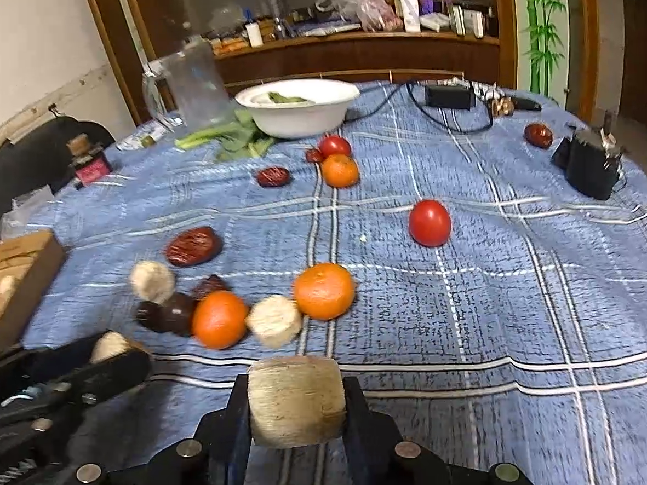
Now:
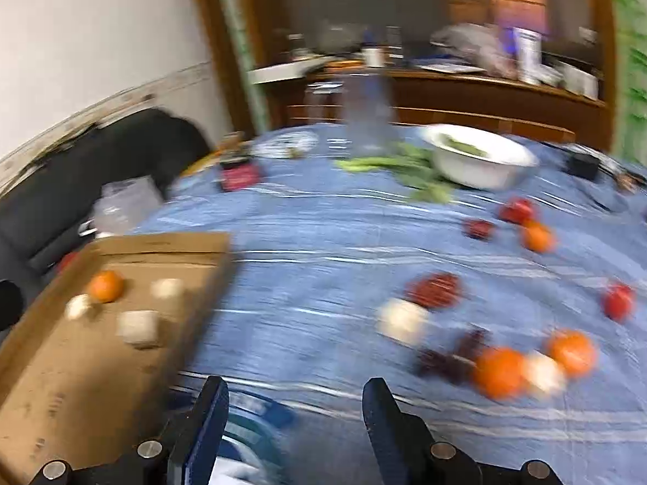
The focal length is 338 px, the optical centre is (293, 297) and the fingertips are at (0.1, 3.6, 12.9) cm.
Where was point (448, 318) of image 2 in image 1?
[201, 271]
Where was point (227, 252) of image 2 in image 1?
[57, 246]
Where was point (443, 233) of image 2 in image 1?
[238, 189]
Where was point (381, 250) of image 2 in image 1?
[171, 217]
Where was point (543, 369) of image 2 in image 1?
[265, 310]
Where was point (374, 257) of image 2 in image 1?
[165, 225]
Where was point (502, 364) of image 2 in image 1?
[208, 311]
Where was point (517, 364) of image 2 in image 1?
[229, 309]
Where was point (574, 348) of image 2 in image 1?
[316, 283]
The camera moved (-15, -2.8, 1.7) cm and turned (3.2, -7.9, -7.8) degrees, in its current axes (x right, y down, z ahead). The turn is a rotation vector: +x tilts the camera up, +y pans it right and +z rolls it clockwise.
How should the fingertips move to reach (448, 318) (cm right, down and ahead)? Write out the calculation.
Match in image 1: (201, 271)
Lens distortion: too large to triangulate
Estimated depth ≈ 23.8 cm
Right of the camera ≈ 11.9 cm
Down from the camera ≈ 1.6 cm
From the fingertips = (right, down, depth) - fingertips = (11.9, 1.6, 23.8) - (0.1, 3.6, 12.9) = (11.8, -2.0, 10.9) cm
If I closed now, would that point be between the fingertips? no
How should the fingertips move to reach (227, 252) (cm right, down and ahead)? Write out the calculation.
Match in image 1: (57, 246)
Lens distortion: too large to triangulate
Estimated depth ≈ 31.3 cm
Right of the camera = (x - centre x) * depth / focal length = (227 - 293) * 31.3 / 338 = -6.1 cm
Down from the camera = (y - centre y) * depth / focal length = (252 - 297) * 31.3 / 338 = -4.2 cm
From the fingertips = (right, down, depth) - fingertips = (-6.1, -4.2, 31.3) - (0.1, 3.6, 12.9) = (-6.2, -7.8, 18.4) cm
If I closed now, would that point be between the fingertips? no
